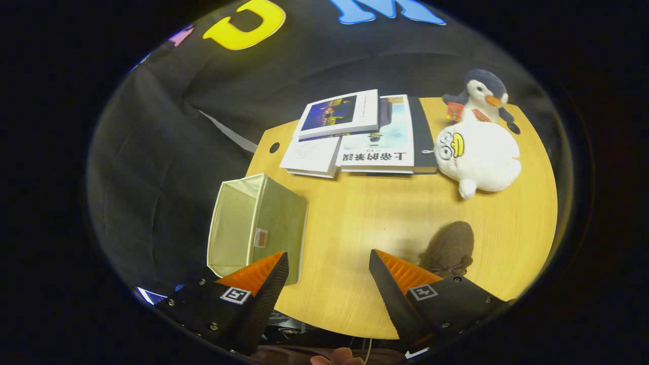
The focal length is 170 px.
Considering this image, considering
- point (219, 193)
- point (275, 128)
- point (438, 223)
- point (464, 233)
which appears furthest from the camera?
point (275, 128)

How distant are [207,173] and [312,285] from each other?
2.988 ft

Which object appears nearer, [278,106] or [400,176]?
[400,176]

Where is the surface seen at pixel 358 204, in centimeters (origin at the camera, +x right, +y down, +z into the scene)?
(6.8, 4.0, 39.0)

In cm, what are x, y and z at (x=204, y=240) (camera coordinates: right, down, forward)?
(-76.8, 35.6, 75.9)

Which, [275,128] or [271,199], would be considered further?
[275,128]

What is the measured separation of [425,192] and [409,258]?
0.164m

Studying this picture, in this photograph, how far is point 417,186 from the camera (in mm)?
339

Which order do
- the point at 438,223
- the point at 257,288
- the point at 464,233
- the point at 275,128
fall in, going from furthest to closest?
the point at 275,128
the point at 438,223
the point at 464,233
the point at 257,288

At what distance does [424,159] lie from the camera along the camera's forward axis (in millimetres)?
310

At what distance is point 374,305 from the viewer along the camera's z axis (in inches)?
10.31

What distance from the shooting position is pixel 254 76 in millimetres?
465

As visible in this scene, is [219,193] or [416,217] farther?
[219,193]

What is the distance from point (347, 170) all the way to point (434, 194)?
0.690 ft

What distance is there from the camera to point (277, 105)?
2.067 ft

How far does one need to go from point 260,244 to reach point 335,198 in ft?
0.741

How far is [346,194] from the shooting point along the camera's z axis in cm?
41.8

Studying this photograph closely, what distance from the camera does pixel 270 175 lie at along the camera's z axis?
0.600m

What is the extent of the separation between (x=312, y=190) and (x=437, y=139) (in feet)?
1.172

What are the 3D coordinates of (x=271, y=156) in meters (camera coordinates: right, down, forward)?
(-0.247, -0.159, 0.660)

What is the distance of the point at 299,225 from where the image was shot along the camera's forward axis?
408 millimetres

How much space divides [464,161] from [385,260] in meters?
0.254

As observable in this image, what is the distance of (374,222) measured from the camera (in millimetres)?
352
